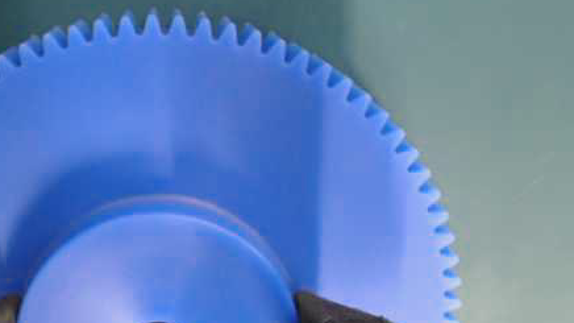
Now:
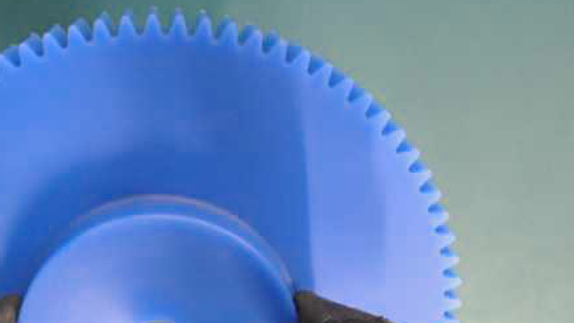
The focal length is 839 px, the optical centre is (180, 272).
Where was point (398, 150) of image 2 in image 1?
moved
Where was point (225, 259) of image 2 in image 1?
moved
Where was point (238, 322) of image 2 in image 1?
moved
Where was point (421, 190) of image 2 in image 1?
moved
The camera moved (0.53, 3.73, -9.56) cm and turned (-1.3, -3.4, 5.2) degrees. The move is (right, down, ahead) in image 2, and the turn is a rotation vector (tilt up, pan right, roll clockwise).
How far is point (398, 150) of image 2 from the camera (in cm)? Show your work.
Same point in image 1: it moved, so can't triangulate
Estimated depth ≈ 16.3 cm
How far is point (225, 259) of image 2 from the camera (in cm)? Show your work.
Same point in image 1: it moved, so can't triangulate
Estimated depth ≈ 15.2 cm
